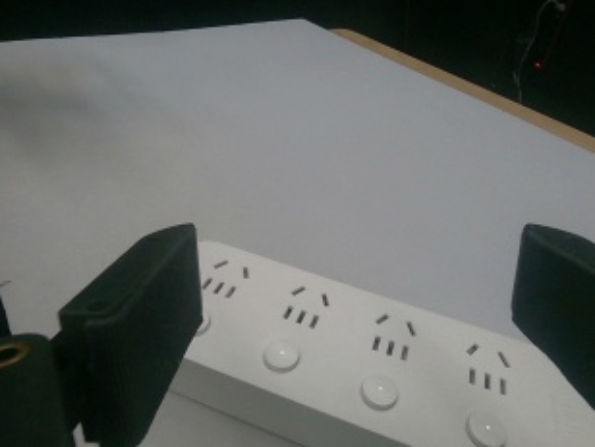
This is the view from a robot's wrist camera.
Query: Depth-wise, which is further back, the power strip near column 368, row 360 or the point at column 130, row 372?
Result: power strip near column 368, row 360
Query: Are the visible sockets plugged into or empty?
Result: The visible sockets are empty, with nothing plugged in.
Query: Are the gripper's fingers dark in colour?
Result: Yes, the gripper's fingers are dark.
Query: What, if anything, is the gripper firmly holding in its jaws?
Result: Nothing, the jaws are apart
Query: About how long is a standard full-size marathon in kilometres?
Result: About 42 kilometres
